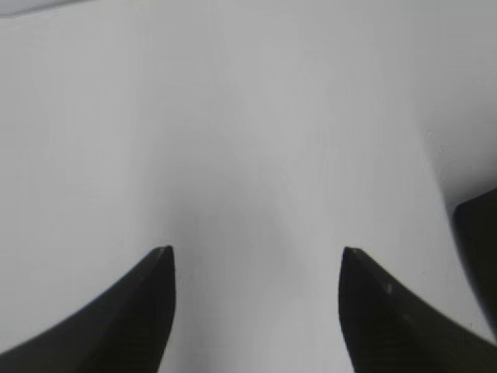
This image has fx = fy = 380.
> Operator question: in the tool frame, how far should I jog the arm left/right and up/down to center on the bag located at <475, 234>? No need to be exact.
To center the bag located at <475, 234> on the tool axis, the gripper moves 17 centimetres to the right and 7 centimetres down.
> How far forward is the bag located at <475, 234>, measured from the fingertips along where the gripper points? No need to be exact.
16 centimetres in the pointing direction.
